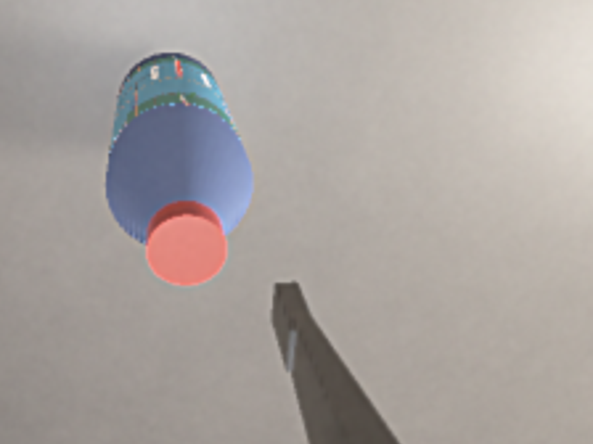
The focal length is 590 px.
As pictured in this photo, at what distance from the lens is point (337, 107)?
0.410m

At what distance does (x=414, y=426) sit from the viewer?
571mm

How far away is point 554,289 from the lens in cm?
52.4

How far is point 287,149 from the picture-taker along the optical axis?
0.416 metres

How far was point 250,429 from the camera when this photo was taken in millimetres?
533

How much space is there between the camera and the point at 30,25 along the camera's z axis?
1.108 ft

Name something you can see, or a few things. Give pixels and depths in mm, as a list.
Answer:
- bottle (176, 167): 235 mm

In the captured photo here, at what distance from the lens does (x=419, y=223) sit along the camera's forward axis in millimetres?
468
